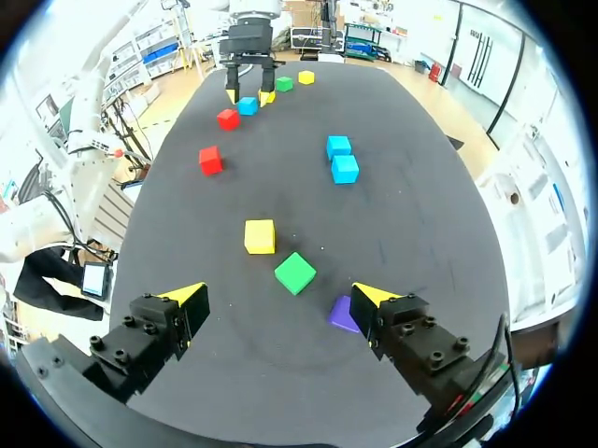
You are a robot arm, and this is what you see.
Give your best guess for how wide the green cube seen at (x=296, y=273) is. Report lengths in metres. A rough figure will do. about 0.03 m
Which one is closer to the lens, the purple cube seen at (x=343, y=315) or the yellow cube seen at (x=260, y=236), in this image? the purple cube
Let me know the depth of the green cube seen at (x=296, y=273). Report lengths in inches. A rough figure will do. about 7 in
